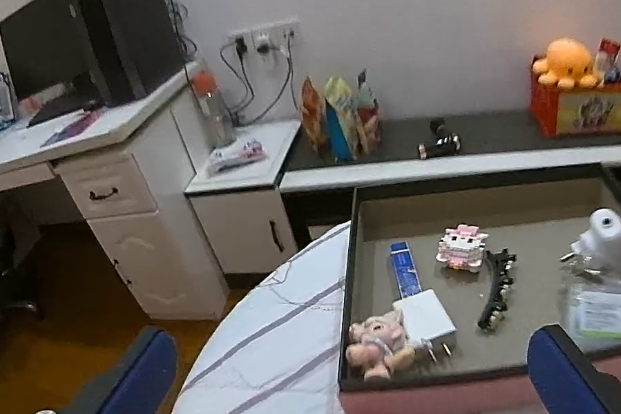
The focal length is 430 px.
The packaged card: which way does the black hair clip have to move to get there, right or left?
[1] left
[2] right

2

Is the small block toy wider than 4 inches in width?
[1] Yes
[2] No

2

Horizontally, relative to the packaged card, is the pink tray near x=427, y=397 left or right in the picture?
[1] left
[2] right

1

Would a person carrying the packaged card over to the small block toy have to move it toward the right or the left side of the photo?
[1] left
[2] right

1

